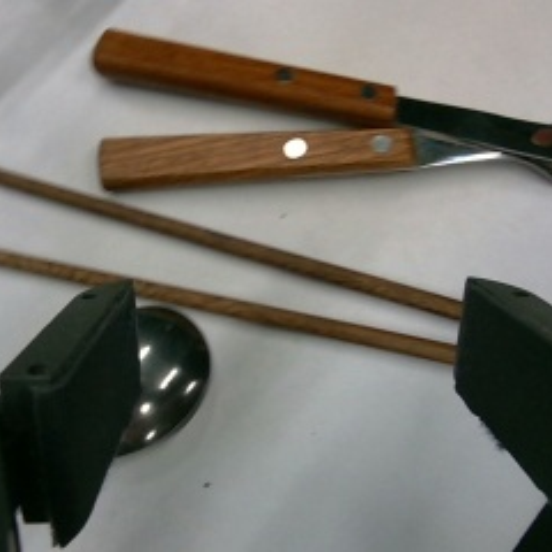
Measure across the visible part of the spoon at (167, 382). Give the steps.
True size ≈ 3.7 cm
Endpoints: (160, 437), (178, 314)
Apparent size = √((178 - 160)² + (437 - 314)²) = 124 px
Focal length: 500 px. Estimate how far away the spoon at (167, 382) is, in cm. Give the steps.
Distance = focal length · true size / apparent size = 500 · 3.7 / 124 = 14.9 cm
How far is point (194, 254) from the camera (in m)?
0.160
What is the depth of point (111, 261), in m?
0.159
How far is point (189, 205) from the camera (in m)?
0.163
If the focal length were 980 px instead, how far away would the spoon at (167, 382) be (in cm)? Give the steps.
Distance = focal length · true size / apparent size = 980 · 3.7 / 124 = 29.2 cm
